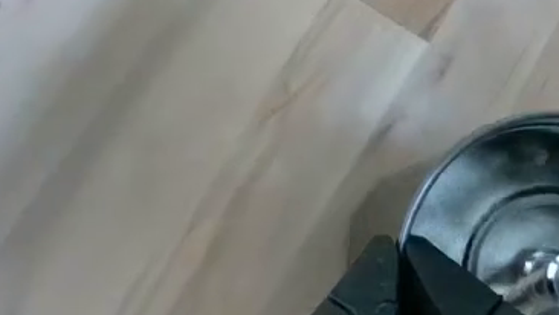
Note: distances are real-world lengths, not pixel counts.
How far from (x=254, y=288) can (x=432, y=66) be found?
11.5 centimetres

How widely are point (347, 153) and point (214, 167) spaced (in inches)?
2.02

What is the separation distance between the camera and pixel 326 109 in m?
0.198

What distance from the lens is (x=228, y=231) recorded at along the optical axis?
189mm

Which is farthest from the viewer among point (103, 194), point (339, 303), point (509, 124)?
point (103, 194)

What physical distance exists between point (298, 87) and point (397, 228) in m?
0.068

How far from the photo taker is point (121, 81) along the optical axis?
0.198m

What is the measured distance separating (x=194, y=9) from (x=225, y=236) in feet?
0.291

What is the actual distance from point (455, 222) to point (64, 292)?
14.2 centimetres

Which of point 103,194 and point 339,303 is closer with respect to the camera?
point 339,303

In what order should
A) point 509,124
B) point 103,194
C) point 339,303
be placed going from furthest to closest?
1. point 103,194
2. point 509,124
3. point 339,303

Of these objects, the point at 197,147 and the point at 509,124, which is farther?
the point at 197,147

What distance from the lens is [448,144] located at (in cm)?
19.7

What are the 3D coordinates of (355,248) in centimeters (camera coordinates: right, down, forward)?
(3.0, 3.5, 18.9)

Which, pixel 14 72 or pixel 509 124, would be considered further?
pixel 14 72

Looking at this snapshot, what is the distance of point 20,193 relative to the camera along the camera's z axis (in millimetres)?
190

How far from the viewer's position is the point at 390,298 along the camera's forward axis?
0.241 ft

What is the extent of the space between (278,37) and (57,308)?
0.422ft

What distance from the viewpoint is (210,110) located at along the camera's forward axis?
0.197m

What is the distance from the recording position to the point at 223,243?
189 millimetres

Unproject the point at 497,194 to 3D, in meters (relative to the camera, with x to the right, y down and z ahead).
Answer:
(0.051, 0.009, 0.110)

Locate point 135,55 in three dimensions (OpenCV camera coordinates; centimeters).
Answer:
(-5.3, -3.8, 19.9)

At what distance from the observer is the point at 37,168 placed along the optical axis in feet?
0.629
